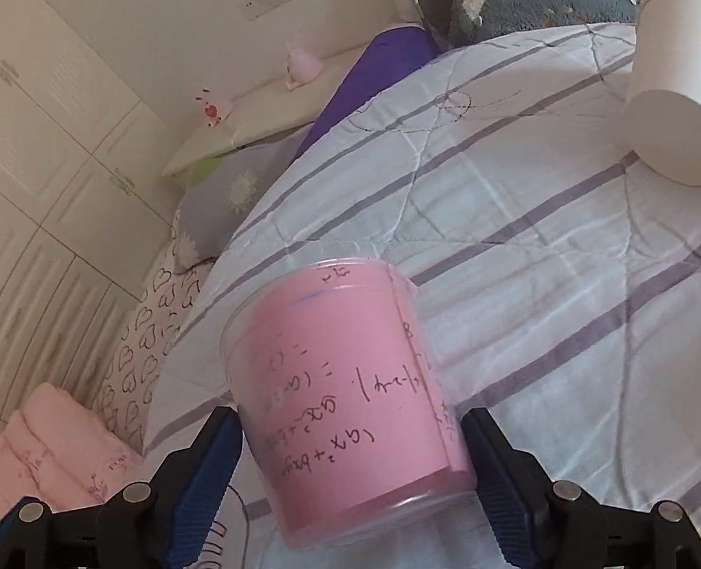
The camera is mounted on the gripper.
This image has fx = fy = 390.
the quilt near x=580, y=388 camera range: 0.109 metres.
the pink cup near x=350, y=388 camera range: 0.090 metres.
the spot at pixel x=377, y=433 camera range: 0.084 metres.
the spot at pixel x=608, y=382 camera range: 0.105 metres.
